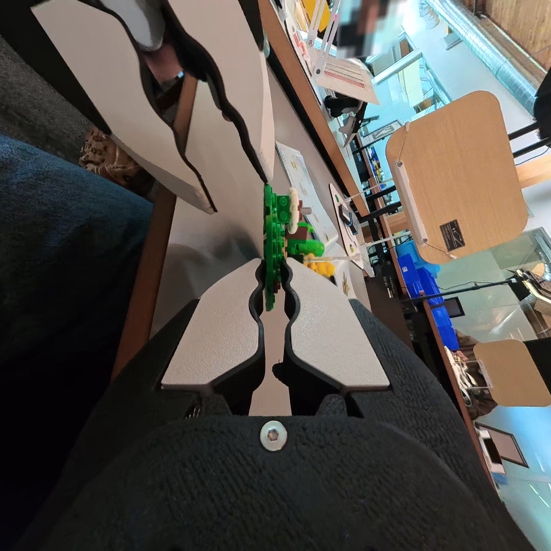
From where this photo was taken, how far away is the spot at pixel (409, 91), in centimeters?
About 478.4 cm from the camera.
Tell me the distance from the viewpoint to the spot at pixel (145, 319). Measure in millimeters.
Roughly 125 mm from the viewpoint.
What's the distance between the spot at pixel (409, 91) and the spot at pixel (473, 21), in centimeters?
My estimate is 117.2 cm.
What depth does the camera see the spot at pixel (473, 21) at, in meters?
About 3.711 m.
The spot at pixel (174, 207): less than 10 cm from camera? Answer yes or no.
no
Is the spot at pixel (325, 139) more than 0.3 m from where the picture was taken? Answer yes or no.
yes
